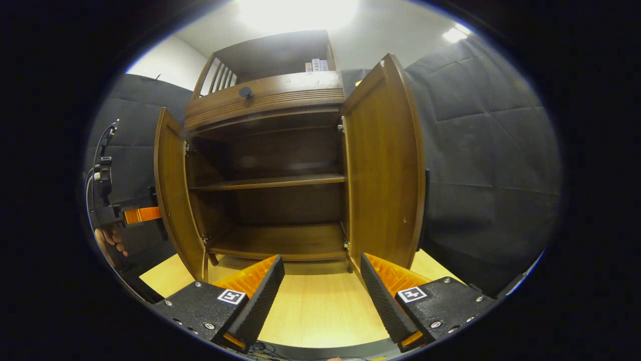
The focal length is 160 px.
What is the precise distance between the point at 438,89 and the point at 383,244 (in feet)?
3.113

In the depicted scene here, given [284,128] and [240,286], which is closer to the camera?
[240,286]

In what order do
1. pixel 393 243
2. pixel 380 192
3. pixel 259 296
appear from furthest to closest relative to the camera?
1. pixel 380 192
2. pixel 393 243
3. pixel 259 296

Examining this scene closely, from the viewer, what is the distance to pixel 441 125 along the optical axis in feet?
2.017

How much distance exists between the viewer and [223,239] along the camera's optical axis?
56.5 centimetres

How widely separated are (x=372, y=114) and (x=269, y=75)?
0.793 m

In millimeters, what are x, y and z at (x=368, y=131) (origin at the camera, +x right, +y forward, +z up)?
(89, 278, 112)

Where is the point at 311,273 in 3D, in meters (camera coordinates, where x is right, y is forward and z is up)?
(-0.036, 0.526, -0.384)

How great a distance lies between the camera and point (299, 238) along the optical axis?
63.1 centimetres

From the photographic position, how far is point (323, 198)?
76.9cm

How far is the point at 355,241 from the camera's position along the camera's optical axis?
436mm

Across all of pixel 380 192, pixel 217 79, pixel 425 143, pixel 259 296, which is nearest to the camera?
pixel 259 296

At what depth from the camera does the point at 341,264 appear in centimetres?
56.9

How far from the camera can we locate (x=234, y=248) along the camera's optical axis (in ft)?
1.642

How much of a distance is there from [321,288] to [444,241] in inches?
25.98

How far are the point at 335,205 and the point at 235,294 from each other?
727 mm

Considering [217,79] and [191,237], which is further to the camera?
[217,79]

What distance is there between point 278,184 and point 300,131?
0.386 metres

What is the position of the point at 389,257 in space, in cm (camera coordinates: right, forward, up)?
(11.3, 22.3, -13.7)

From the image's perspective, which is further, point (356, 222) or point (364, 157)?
point (356, 222)

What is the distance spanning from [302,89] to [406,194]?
42.7cm

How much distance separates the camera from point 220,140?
0.604m

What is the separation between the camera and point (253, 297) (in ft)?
0.224
